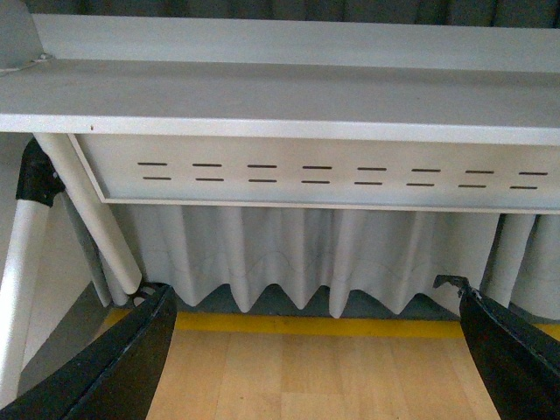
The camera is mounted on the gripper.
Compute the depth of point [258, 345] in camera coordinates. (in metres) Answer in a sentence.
In camera coordinates, point [258, 345] has a depth of 0.769 metres.
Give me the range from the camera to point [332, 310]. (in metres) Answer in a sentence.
The z-distance from the camera to point [332, 310] is 0.803 metres.
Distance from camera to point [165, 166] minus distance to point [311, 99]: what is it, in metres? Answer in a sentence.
The depth offset of point [165, 166] relative to point [311, 99] is 0.089 metres.
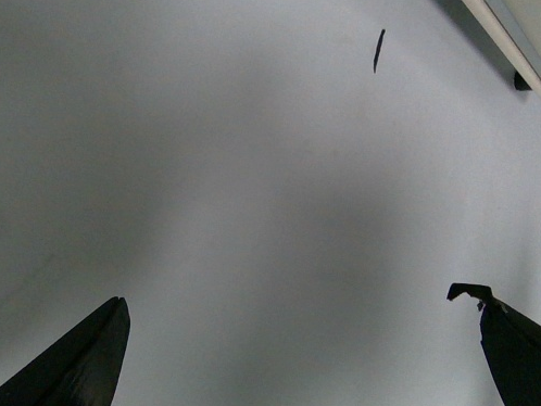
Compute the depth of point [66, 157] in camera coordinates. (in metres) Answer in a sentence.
In camera coordinates, point [66, 157] has a depth of 0.117 metres.
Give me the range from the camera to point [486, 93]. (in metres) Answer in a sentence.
The z-distance from the camera to point [486, 93] is 0.318 metres.
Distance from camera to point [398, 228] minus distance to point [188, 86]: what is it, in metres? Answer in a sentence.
The depth offset of point [398, 228] relative to point [188, 86] is 0.106 metres.
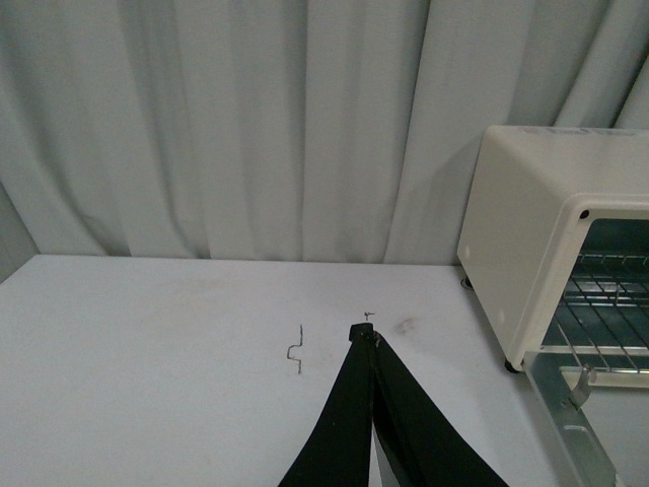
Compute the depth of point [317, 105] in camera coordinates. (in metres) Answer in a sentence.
In camera coordinates, point [317, 105] has a depth of 0.437 metres.
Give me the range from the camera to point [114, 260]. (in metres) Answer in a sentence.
The z-distance from the camera to point [114, 260] is 0.569 metres.
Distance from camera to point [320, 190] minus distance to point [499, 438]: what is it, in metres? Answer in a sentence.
The depth offset of point [320, 190] relative to point [499, 438] is 0.151 metres.
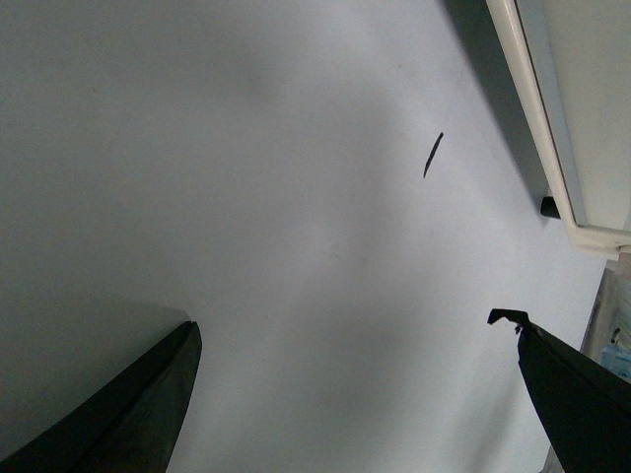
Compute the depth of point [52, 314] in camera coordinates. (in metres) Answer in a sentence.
In camera coordinates, point [52, 314] has a depth of 0.080 metres.
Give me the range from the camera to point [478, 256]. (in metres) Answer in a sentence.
The z-distance from the camera to point [478, 256] is 0.238 metres.
